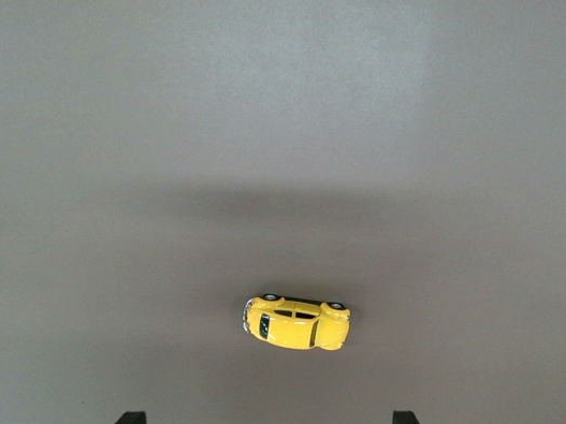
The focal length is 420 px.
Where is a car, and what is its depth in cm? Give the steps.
Pixel: (295, 322)
Edges: (242, 316), (348, 330)
Apparent span = √((348 − 242)² + (330 − 316)²) = 107 px
True span ≈ 10.9 cm
Distance = focal length × true span ÷ apparent span = 420 × 10.9 ÷ 107 = 42.8 cm
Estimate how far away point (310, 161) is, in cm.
39.5
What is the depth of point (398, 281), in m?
0.431
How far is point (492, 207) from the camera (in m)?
0.406
